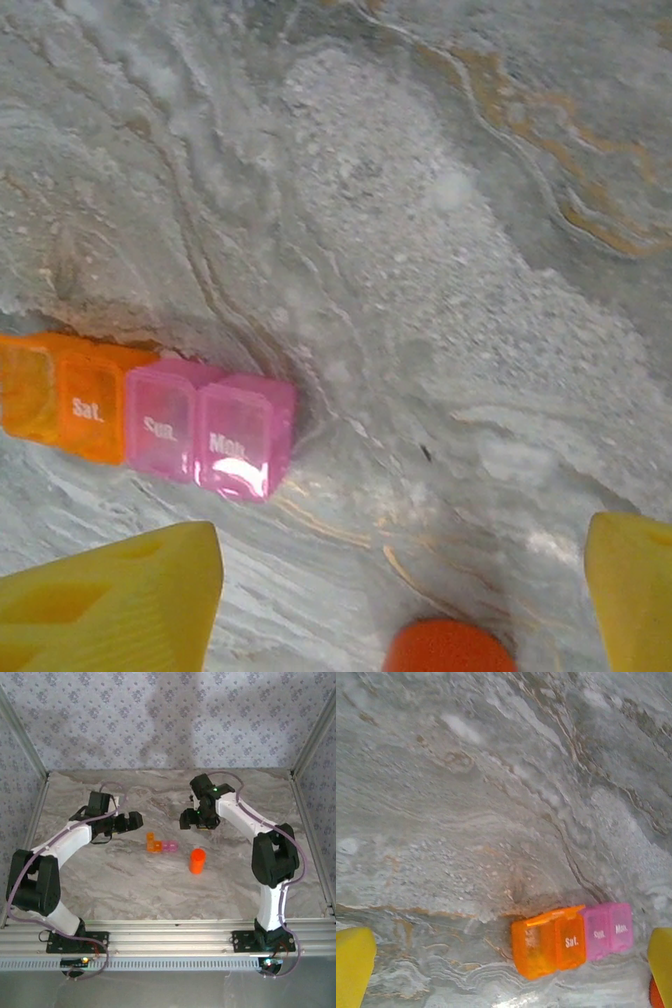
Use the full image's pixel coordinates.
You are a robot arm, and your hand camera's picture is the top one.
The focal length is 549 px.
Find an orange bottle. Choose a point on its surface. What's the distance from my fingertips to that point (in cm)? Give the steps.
Where the fingertips would meet: at (403, 543), depth ≈ 9.3 cm
Orange bottle: at (448, 647), depth ≈ 19.3 cm
Ahead = object depth - fingertip depth = 19.3 - 9.3 = 10.0 cm
Right of the fingertips ≈ 1.7 cm
Down from the fingertips ≈ 7.5 cm
Total distance = √(ahead² + right² + down²) = √(10.0² + 1.7² + 7.5²) = 12.6 cm
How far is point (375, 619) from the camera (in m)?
0.213
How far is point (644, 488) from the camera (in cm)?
17.6
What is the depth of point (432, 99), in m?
0.166
